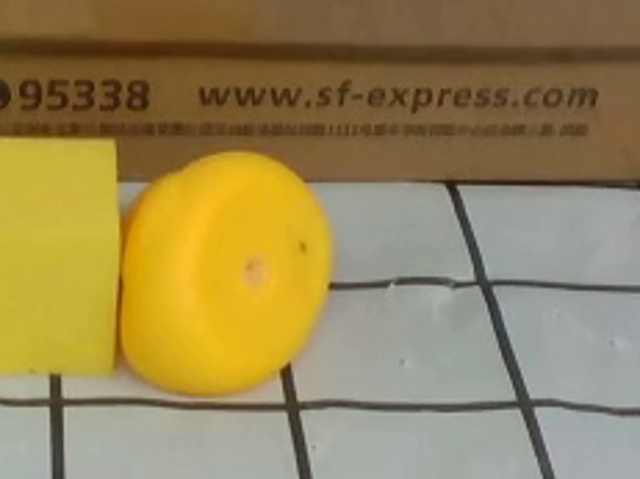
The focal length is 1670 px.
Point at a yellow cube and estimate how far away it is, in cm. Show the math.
Position in the image: (29, 206)
Edges: (30, 142), (30, 372)
Size in the image = 372 - 142 = 230 px
Actual size: about 4.8 cm
Depth = focal length * actual size / size in the image = 1670 * 4.8 / 230 = 34.9 cm
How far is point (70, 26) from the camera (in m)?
0.36
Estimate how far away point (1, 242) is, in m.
0.32
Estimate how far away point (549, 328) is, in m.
0.37
